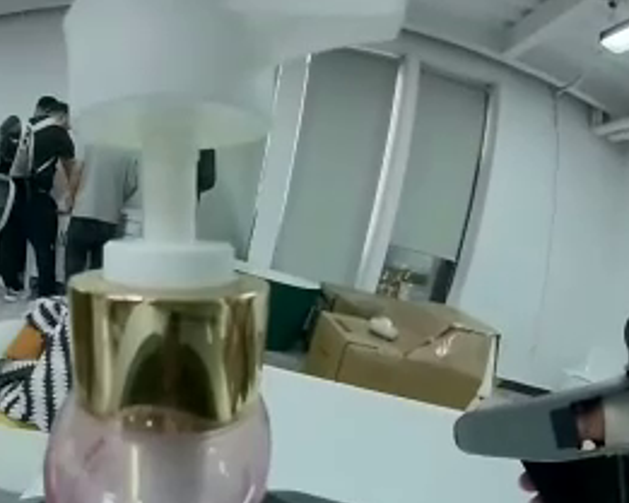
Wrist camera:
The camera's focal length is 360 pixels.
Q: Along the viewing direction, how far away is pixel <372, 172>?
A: 3.42 m
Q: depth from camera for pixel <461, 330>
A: 1.87 m
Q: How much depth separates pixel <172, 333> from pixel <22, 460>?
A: 0.53 m
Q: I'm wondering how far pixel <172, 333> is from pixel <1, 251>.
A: 3.05 m
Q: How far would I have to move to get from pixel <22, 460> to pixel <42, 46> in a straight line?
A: 3.86 m
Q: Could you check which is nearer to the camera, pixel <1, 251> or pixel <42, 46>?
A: pixel <1, 251>
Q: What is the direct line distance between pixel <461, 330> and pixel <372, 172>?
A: 1.89 m
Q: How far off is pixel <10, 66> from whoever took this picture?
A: 2.69 m
